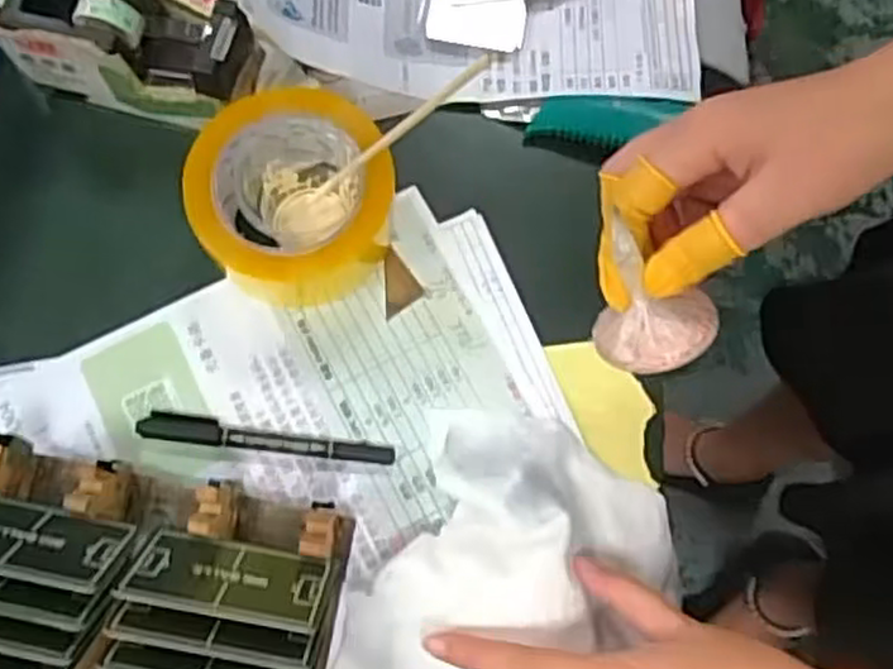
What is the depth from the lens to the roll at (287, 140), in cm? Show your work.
Opposite edges: (287, 87), (287, 308)
Real size parallel to the image plane ≈ 12.2 cm
Size in the image = 308 - 87 = 221 px
Focal length ≈ 890 px
Distance from the camera = focal length × real size / size in the image = 890 × 12.2 / 221 = 49.1 cm
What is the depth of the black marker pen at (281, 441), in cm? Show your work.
Opposite edges: (136, 422), (396, 458)
Real size parallel to the image plane ≈ 14.0 cm
Size in the image = √((396 - 136)² + (458 - 422)²) = 262 px
Distance from the camera = focal length × real size / size in the image = 890 × 14.0 / 262 = 47.6 cm
